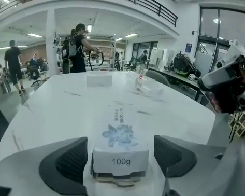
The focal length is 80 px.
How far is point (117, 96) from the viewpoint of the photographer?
0.906 ft

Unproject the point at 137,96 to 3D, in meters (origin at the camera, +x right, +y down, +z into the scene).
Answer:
(0.056, -0.005, 0.292)

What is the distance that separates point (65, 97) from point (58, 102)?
0.04 m

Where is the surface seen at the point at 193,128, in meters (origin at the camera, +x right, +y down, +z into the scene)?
(0.193, 0.083, 0.165)

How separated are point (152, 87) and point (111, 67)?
9.584ft

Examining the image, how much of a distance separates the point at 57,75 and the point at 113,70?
8.294 feet

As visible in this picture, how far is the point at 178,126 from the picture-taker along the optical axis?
17.1 cm

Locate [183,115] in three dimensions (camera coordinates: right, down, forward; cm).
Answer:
(19.7, 5.5, 21.3)

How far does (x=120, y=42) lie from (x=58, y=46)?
464.3 cm

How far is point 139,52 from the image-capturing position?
517.4 cm

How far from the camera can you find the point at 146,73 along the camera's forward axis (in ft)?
2.42

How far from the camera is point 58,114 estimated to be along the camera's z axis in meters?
0.17

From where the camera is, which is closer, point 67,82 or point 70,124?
point 70,124

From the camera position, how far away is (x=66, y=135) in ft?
0.41

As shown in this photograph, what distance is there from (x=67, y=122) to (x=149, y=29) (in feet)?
15.99

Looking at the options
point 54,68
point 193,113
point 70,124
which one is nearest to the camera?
point 70,124

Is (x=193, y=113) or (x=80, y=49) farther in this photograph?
(x=80, y=49)

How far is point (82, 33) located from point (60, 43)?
1755 mm

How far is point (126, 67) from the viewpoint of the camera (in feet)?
19.10

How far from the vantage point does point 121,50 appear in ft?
17.94

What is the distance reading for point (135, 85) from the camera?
34.8 cm

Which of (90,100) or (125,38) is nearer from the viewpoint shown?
(90,100)

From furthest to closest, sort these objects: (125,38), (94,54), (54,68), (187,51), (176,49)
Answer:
(125,38) → (176,49) → (187,51) → (94,54) → (54,68)
